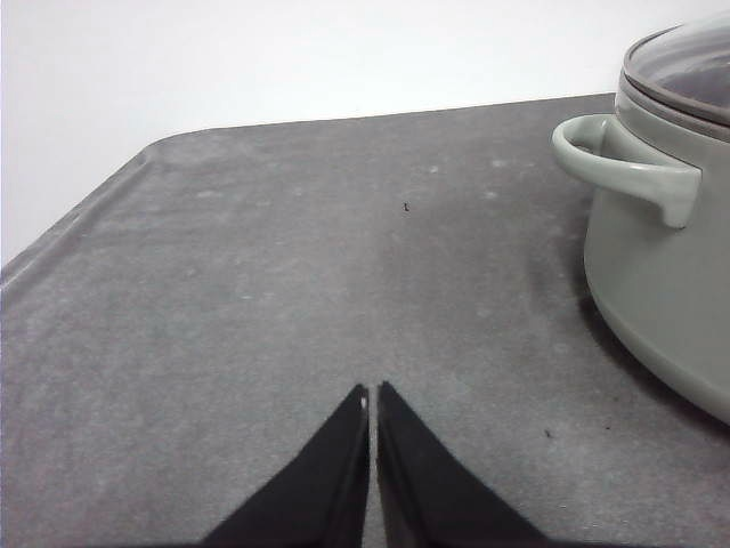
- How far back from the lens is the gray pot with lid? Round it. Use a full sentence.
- The gray pot with lid appears at a camera distance of 22 centimetres.
